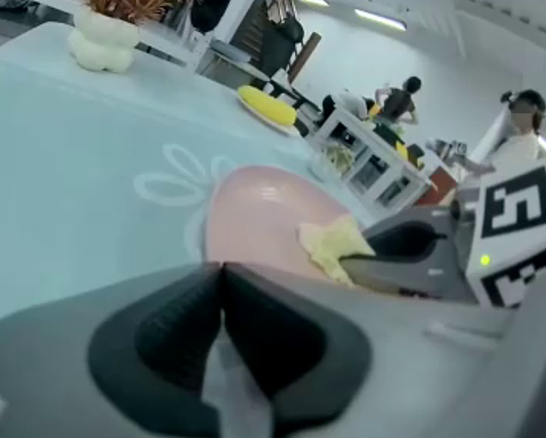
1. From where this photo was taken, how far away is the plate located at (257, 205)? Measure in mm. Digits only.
246
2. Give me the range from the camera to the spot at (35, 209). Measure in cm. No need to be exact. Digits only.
10
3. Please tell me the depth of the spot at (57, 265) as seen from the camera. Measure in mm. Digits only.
96
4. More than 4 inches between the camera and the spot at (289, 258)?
yes
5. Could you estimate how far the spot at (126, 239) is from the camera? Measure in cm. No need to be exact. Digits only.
14
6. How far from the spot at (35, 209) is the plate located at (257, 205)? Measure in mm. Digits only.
196
